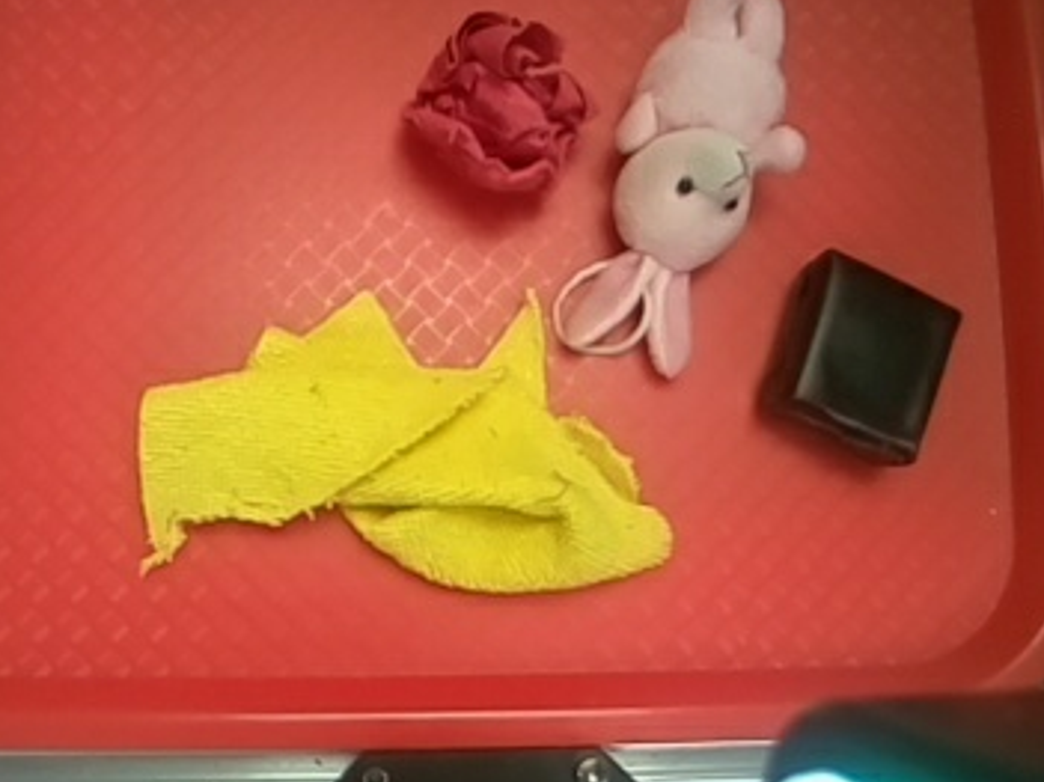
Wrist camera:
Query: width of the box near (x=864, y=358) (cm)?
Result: Around 4.5 cm across.
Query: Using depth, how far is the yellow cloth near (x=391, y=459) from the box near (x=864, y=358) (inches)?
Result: ~5.2 in
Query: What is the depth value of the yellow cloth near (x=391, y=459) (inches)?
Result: 10.6 in or so.
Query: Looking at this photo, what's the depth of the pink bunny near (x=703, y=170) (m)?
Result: Close to 0.254 m.
